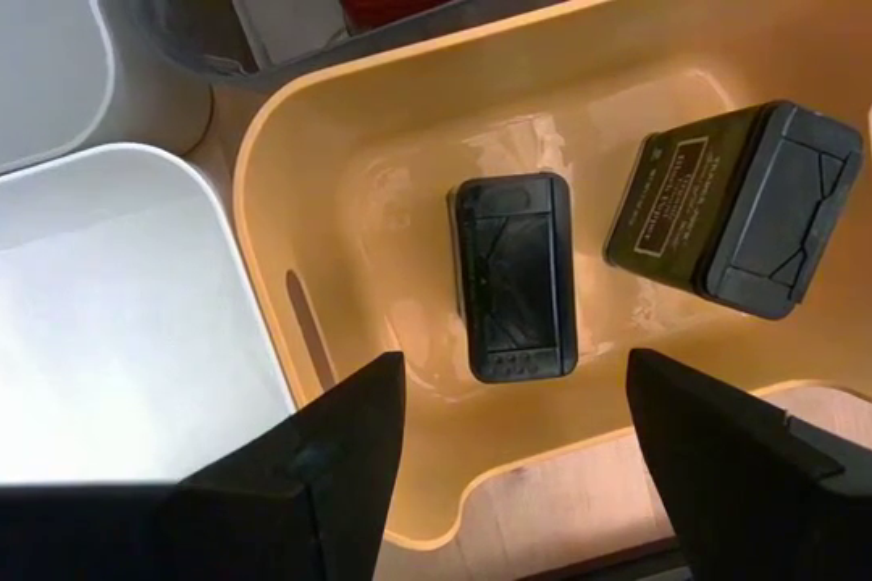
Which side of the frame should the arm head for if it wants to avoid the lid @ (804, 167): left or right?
left
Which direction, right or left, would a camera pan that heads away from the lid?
left
